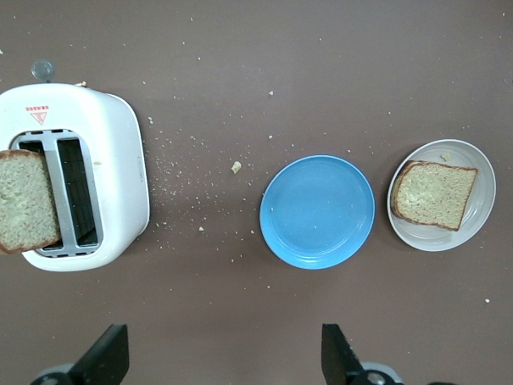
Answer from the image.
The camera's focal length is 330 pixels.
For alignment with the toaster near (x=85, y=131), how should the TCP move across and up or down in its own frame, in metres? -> It's 0.172 metres left and 0.130 metres up.
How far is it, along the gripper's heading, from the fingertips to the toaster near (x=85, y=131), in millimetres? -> Approximately 214 millimetres.
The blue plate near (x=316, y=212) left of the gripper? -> No.
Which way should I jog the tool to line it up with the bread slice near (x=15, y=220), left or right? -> Left, judging by the image.
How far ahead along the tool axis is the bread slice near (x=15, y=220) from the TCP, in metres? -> About 0.169 metres.
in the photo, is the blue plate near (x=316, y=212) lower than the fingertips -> No.
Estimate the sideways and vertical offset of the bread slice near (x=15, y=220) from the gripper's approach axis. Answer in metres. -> You'd move 0.224 metres left and 0.035 metres up.
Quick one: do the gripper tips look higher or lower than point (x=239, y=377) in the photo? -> The gripper tips are higher in the photo.
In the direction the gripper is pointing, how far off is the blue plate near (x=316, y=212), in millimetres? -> That'd be 411 millimetres.
